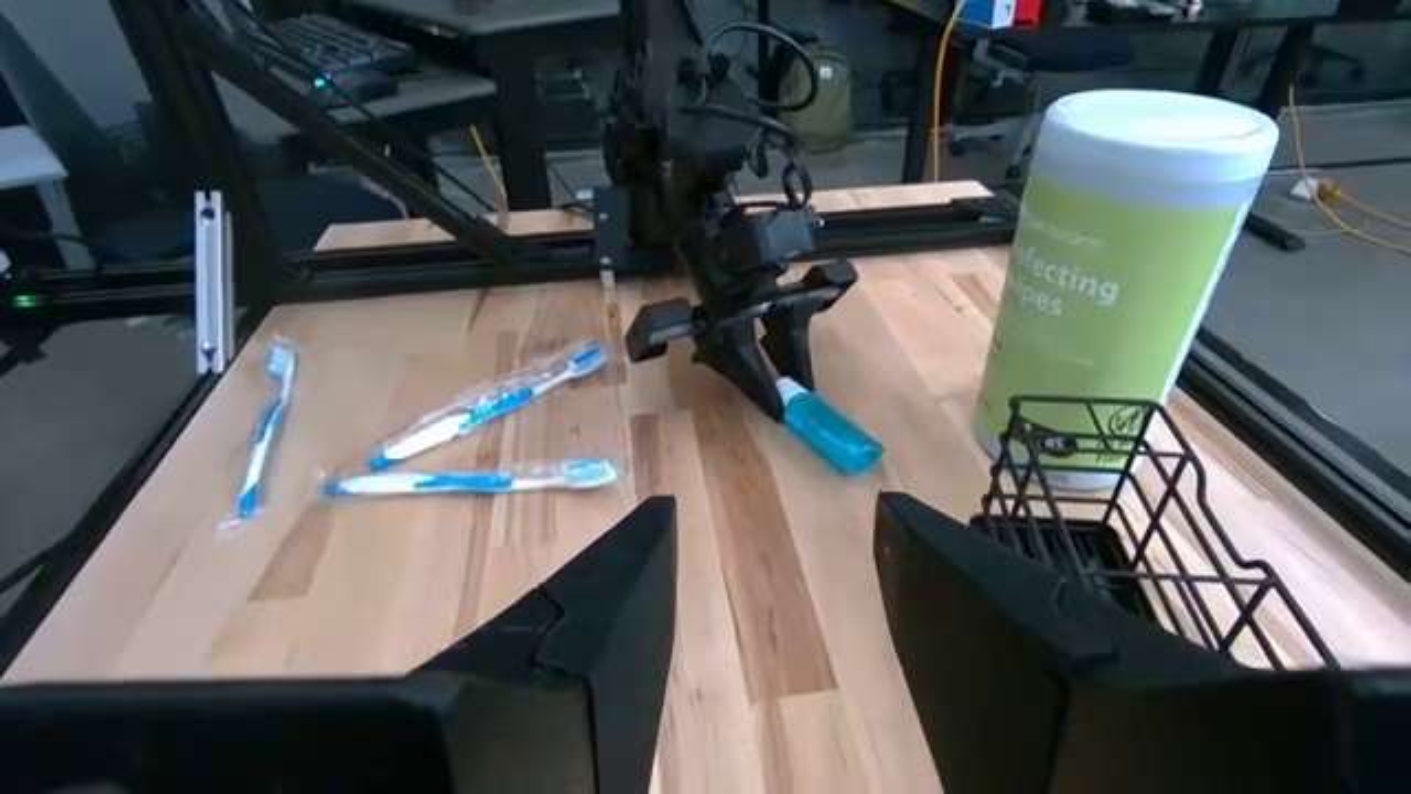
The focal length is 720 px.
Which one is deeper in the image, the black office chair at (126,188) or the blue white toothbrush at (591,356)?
the black office chair
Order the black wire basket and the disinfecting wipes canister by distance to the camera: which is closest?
the disinfecting wipes canister
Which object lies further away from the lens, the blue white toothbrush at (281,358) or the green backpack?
the green backpack
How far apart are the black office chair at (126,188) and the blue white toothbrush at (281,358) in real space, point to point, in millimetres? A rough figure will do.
1526 millimetres
